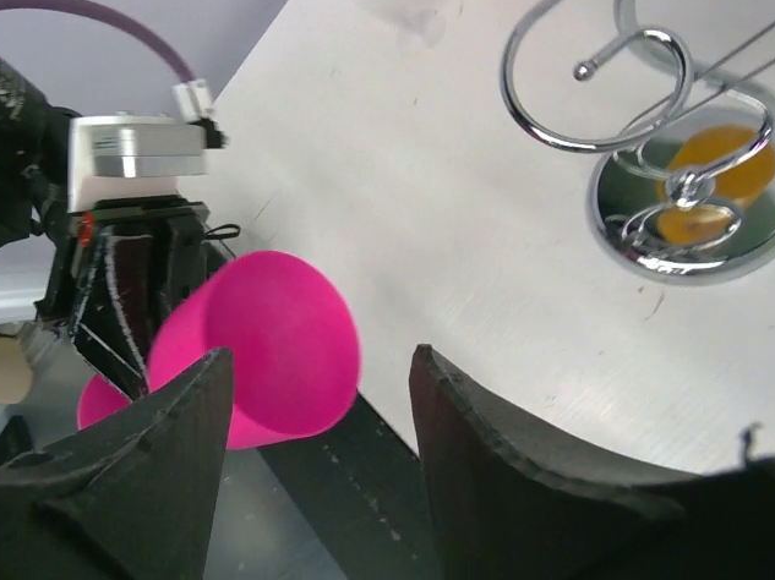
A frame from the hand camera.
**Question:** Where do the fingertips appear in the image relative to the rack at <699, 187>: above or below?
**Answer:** The fingertips appear below the rack at <699, 187> in the image.

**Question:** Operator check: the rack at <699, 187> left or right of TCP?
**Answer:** Confirmed: right.

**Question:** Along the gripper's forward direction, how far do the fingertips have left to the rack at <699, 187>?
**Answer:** Around 23.7 cm forward.

